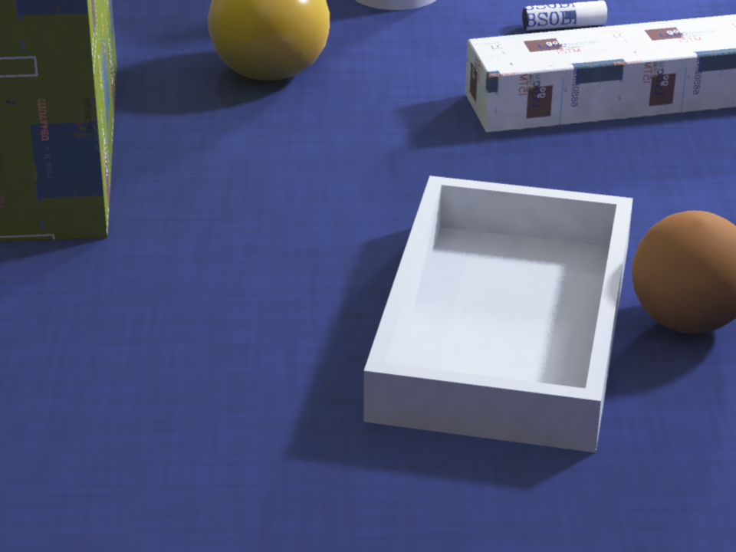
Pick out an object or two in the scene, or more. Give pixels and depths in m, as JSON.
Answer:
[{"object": "battery", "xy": [564, 15], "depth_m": 1.114}]

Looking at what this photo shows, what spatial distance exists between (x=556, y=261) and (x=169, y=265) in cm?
19.0

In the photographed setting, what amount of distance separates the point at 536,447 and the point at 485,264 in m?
0.14

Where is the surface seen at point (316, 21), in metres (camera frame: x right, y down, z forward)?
(-0.029, -0.143, 1.035)

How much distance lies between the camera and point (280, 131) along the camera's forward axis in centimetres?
101.5

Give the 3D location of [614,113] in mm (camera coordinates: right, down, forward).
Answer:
(137, -90, 1026)

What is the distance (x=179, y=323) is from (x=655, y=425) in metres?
0.23

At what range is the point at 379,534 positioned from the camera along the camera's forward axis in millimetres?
744

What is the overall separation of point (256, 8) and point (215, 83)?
6.0 cm

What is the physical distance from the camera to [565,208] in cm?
90.9

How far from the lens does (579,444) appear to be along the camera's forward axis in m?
0.79

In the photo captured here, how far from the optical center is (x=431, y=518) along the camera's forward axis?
0.75 metres

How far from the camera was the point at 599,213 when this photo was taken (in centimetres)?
90.7

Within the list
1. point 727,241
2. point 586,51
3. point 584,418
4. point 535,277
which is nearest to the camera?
point 584,418

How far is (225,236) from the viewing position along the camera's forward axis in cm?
92.6

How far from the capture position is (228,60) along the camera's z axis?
1.04 meters

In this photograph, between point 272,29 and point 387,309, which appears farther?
point 272,29
